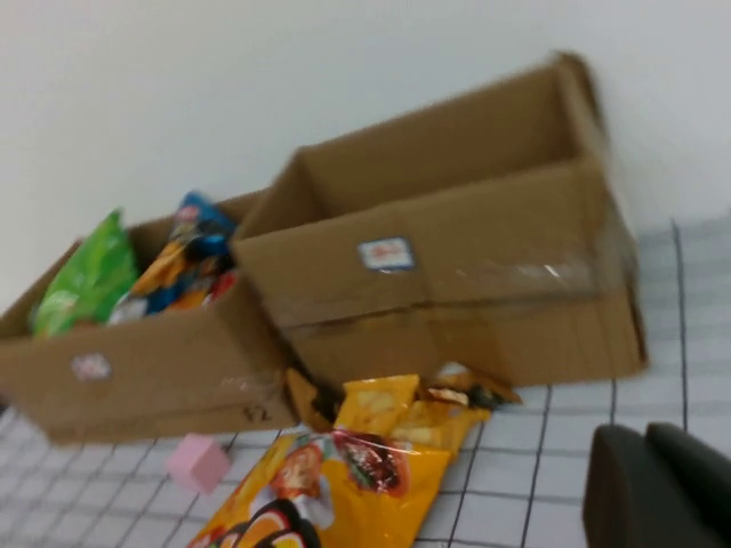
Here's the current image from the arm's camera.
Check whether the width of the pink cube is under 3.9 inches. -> yep
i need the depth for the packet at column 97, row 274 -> 27.5 inches
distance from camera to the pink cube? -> 22.6 inches
